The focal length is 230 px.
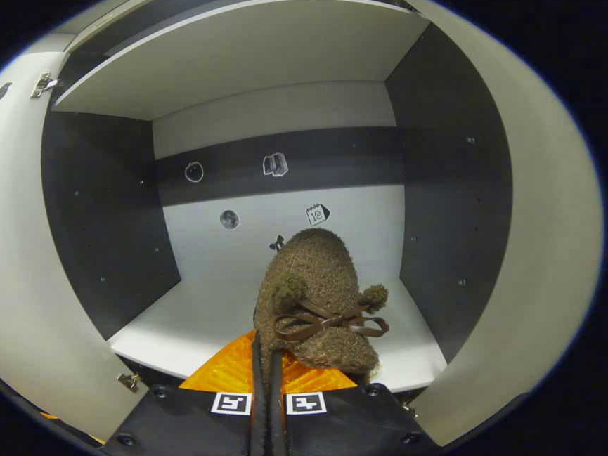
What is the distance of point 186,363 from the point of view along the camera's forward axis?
0.217 m

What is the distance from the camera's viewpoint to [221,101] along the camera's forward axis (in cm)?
36.0

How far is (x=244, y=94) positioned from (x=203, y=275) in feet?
1.520

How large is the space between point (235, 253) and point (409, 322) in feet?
1.197

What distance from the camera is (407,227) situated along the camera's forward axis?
1.287ft

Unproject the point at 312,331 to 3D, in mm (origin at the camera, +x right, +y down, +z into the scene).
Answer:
(6, 61, 106)

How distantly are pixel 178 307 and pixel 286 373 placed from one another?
0.372m

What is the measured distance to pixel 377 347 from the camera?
0.248 metres

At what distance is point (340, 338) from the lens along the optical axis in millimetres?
105

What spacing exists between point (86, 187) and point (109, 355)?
1.043 ft

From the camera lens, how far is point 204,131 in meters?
0.380

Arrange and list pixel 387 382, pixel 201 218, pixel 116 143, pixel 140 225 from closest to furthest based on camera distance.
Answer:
pixel 387 382 < pixel 116 143 < pixel 140 225 < pixel 201 218

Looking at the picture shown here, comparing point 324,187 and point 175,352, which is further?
point 324,187

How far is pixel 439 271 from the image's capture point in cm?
25.8

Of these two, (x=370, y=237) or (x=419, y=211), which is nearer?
(x=419, y=211)

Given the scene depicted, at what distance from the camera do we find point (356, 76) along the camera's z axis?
1.049 ft

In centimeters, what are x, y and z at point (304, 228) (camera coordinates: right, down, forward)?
(0.0, 0.0, 42.9)

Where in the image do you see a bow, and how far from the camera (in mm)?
(322, 324), 110 mm
